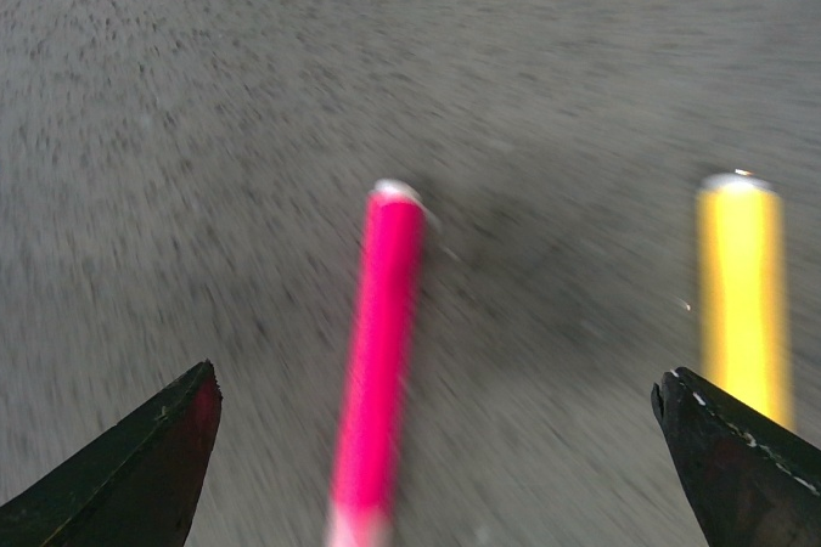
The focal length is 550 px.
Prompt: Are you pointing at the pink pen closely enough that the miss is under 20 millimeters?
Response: no

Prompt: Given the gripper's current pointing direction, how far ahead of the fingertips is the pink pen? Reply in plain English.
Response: That'd be 44 millimeters.

